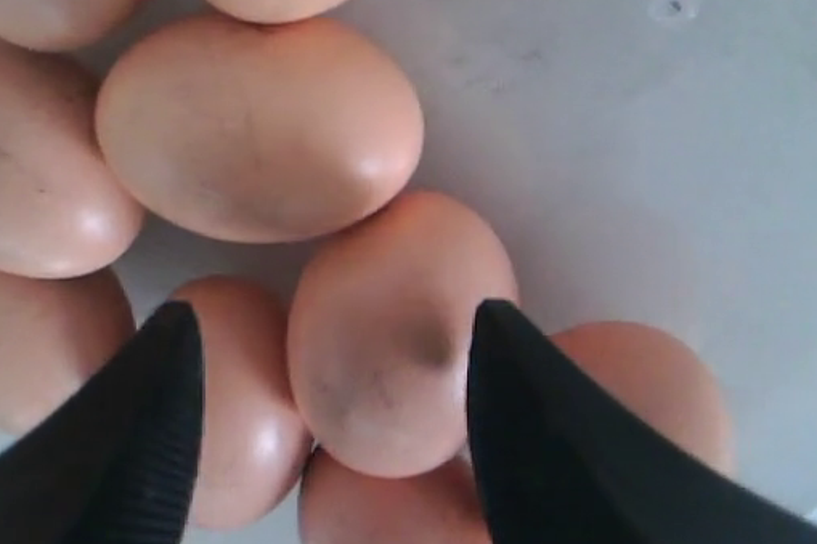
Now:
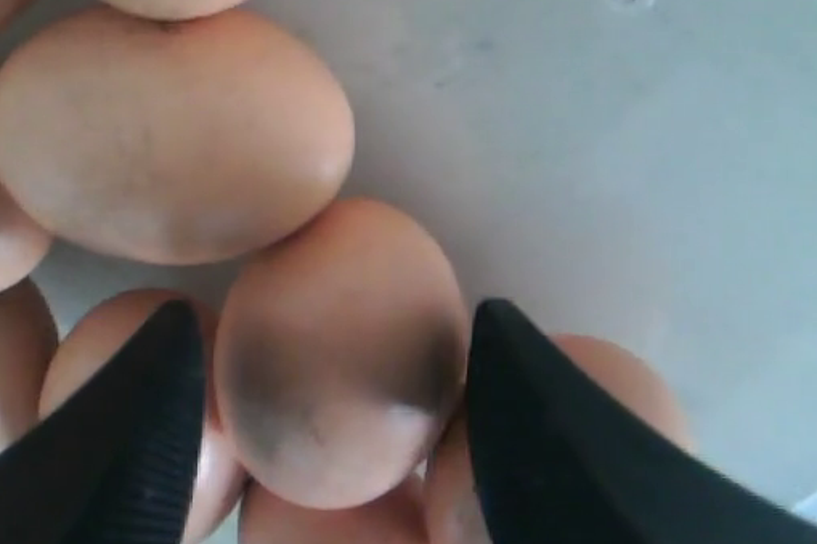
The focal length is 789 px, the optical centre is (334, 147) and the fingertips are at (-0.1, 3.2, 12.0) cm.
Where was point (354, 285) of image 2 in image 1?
[417, 269]
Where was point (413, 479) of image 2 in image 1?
[462, 456]
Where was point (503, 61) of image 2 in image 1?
[554, 67]
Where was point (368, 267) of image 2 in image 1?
[429, 252]
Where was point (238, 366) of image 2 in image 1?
[309, 342]
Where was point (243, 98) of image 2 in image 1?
[328, 95]
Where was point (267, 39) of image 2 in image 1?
[348, 43]
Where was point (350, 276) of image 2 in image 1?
[413, 261]
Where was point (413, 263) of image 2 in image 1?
[471, 250]
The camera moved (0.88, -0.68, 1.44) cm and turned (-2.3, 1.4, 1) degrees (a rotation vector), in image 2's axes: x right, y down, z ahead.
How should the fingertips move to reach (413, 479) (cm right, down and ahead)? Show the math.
Match in image 1: (462, 456)
Lens distortion: small
Without the rotation = (462, 456) rotated by (2.3, -1.4, -1) degrees = (446, 417)
Disparity in y = 417 - 479 = -62 px
Pixels from centre = 417 - 147 = 270 px
Depth = (focal length * move down - pixels from centre * move ahead) / disparity = (789 * (-0.68) - 270 * 1.44) / (-62) = (-536.52 - 388.8) / (-62) = -925.32 / (-62) = 14.9 cm
Right of the camera = (x - centre x) * depth / focal length = (413 - 334) * 14.9 / 789 = 1.5 cm
Down from the camera = (y - centre y) * depth / focal length = (479 - 147) * 14.9 / 789 = 6.3 cm
Offset = (right, down, depth) - fingertips = (1.5, 6.3, 14.9) - (-0.1, 3.2, 12.0) = (1.6, 3.1, 2.9) cm
Is that point where the fingertips would close? no
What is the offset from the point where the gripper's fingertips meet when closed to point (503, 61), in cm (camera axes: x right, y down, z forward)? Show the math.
Match in image 1: (554, 67)
Lens distortion: small
Without the rotation = (554, 67) rotated by (2.3, -1.4, -1) degrees = (533, 32)
Disparity in x = 533 - 503 = 30 px
Pixels from centre = 533 - 334 = 199 px
Depth = (focal length * move right - pixels from centre * move ahead) / disparity = (789 * 0.88 - 199 * 1.44) / 30 = (694.32 - 286.56) / 30 = 407.76 / 30 = 13.6 cm
Right of the camera = (x - centre x) * depth / focal length = (503 - 334) * 13.6 / 789 = 2.9 cm
Down from the camera = (y - centre y) * depth / focal length = (61 - 147) * 13.6 / 789 = -1.5 cm
Offset = (right, down, depth) - fingertips = (2.9, -1.5, 13.6) - (-0.1, 3.2, 12.0) = (3.0, -4.7, 1.6) cm
Is that point where the fingertips would close? no
